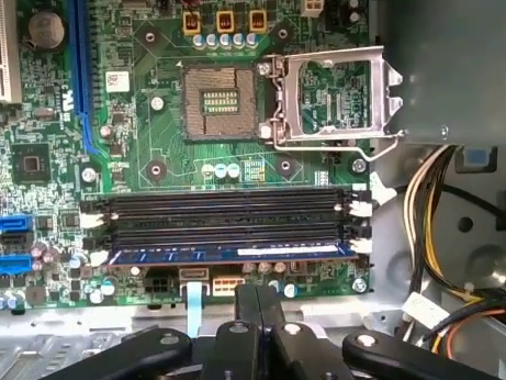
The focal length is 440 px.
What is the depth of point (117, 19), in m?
0.241
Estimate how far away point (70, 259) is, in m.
0.249
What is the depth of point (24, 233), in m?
0.247
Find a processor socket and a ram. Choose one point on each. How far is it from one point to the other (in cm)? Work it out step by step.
Processor socket: pixel (222, 101), depth ≈ 24.6 cm
Ram: pixel (235, 255), depth ≈ 23.8 cm
Gap in the image plane ≈ 8.6 cm
Depth gap = 24.6 - 23.8 = 0.8 cm
Distance = √(gap in the image plane² + depth gap²) = √(8.6² + 0.8²) = 8.6 cm
